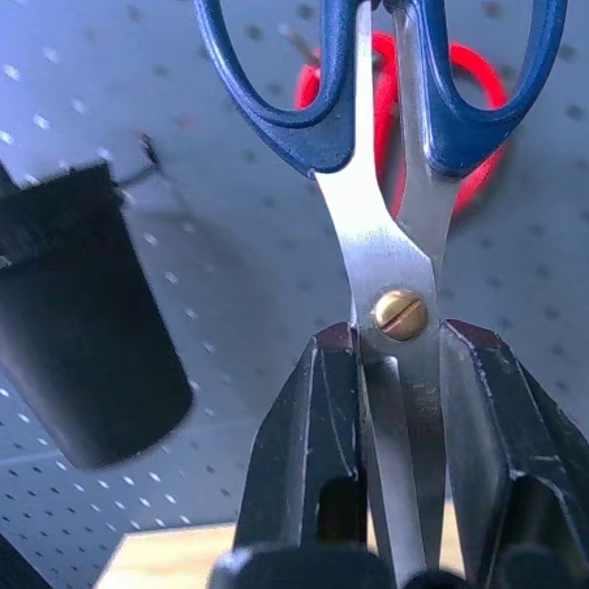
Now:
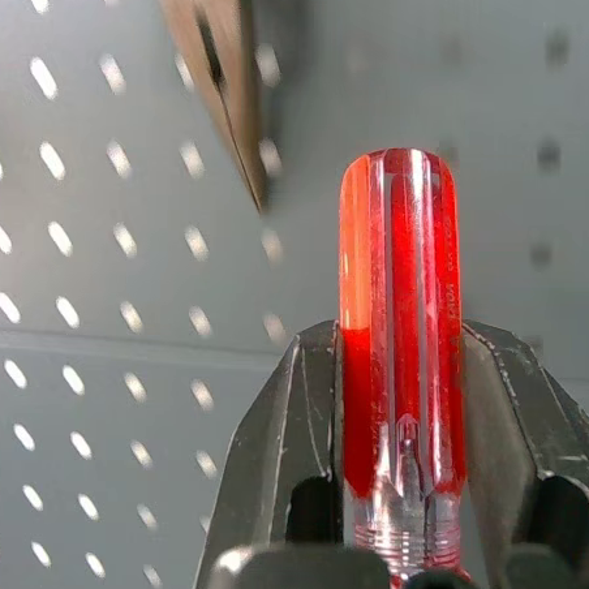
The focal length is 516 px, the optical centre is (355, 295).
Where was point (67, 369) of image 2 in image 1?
out of view
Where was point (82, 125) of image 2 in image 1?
out of view
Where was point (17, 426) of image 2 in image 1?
out of view
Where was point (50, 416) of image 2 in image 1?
out of view
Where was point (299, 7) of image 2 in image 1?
out of view
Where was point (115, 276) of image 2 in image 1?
out of view
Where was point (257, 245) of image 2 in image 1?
out of view
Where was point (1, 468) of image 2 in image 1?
out of view
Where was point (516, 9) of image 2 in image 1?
out of view
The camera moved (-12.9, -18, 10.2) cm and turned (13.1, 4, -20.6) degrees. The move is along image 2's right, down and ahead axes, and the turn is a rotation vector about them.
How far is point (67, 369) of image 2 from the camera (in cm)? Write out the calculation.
Match in image 1: out of view, so can't triangulate
Depth ≈ 16.4 cm
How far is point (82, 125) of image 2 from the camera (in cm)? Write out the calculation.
Match in image 1: out of view, so can't triangulate
Depth ≈ 14.5 cm
